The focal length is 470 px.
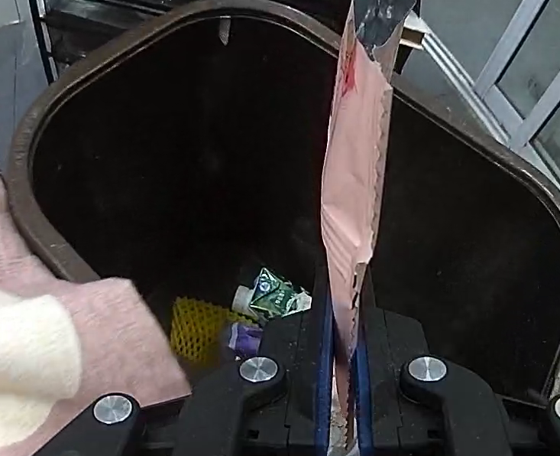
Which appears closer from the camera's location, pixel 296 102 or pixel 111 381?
pixel 111 381

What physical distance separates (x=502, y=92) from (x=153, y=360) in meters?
1.233

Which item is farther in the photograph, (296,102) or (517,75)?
(517,75)

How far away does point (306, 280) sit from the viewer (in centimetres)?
46.4

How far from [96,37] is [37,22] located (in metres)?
0.114

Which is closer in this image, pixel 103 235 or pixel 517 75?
pixel 103 235

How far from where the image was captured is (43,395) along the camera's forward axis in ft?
0.364

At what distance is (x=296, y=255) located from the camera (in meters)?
0.459

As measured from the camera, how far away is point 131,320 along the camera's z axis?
0.419 feet

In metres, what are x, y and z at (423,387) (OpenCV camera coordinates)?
(0.024, 0.028, 0.075)

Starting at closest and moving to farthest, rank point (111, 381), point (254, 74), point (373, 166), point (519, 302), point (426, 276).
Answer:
point (373, 166) → point (111, 381) → point (519, 302) → point (254, 74) → point (426, 276)

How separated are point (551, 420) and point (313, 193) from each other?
32.3cm

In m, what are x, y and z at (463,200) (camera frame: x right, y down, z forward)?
(0.117, -0.016, 0.286)

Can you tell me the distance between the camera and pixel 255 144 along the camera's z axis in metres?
0.370

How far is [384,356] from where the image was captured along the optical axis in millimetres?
88

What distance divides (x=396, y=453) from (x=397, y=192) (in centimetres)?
26.6

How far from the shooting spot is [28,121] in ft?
0.690

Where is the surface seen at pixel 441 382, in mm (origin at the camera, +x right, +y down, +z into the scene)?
(27, 27, 75)

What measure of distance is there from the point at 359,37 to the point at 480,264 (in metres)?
0.256

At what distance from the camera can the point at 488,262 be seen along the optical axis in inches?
11.79

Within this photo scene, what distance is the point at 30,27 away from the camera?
3.647 ft

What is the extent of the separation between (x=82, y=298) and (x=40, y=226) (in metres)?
0.082

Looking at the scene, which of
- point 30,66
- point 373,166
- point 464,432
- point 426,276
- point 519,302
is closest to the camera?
point 464,432
